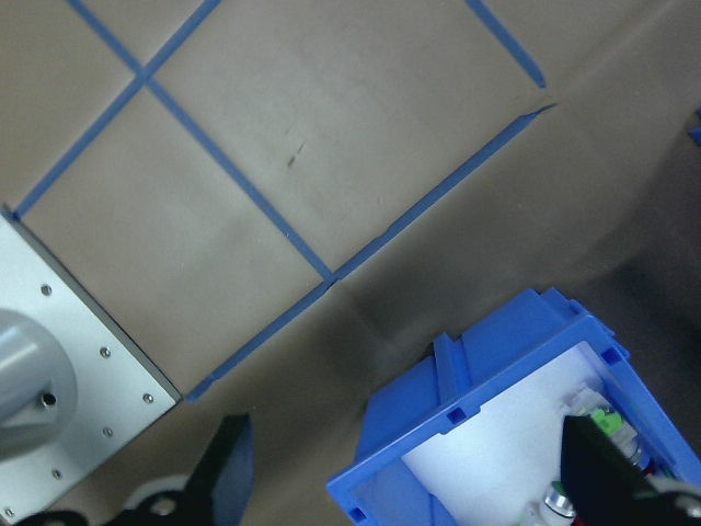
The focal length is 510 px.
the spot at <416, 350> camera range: 44.6 cm
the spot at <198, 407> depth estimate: 48.3 cm
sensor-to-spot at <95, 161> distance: 45.0 cm
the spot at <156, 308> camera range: 46.9 cm
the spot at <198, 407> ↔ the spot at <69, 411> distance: 12.4 cm
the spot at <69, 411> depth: 48.3 cm
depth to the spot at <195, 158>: 43.9 cm
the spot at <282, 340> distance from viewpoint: 46.0 cm
